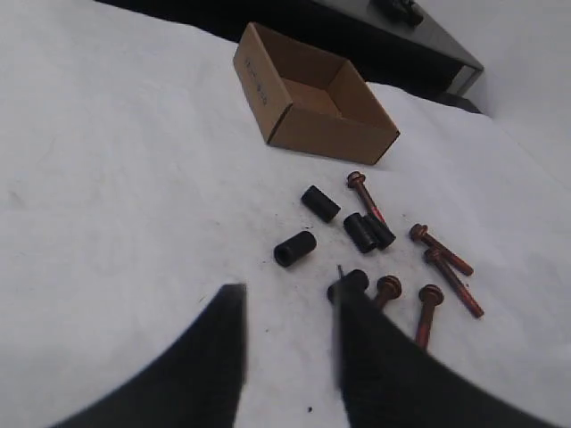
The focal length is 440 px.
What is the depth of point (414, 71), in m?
0.824
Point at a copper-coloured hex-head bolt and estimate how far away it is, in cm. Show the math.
Position in the image: (389, 289)
Edges: (378, 281), (392, 299)
Size in the image = √((392 − 378)² + (299 − 281)²) = 23 px
True size ≈ 1.7 cm
Depth = focal length × true size / size in the image = 440 × 1.7 / 23 = 32.5 cm
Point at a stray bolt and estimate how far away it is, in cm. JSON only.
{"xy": [355, 178], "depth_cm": 42.6}
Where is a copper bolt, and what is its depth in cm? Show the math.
Position in the image: (419, 232)
Edges: (412, 228), (470, 266)
Size in the image = √((470 − 412)² + (266 − 228)²) = 69 px
True size ≈ 6.6 cm
Depth = focal length × true size / size in the image = 440 × 6.6 / 69 = 42.1 cm
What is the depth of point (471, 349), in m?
0.347
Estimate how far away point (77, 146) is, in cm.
29.5
